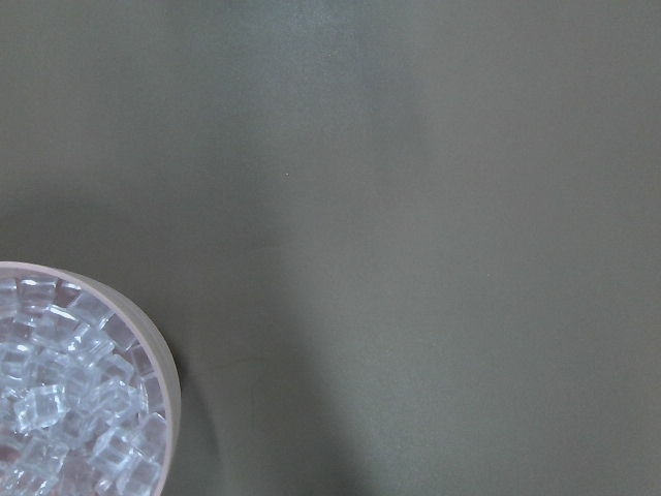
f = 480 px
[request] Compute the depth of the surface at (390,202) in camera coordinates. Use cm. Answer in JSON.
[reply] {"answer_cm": 37.0}
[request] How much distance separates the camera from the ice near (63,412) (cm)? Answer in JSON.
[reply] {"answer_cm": 31.8}
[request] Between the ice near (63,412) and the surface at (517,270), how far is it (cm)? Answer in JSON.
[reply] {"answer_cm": 34.0}
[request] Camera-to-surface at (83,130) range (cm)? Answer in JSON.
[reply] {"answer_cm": 37.4}
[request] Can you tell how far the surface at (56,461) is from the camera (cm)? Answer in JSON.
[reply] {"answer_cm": 32.5}
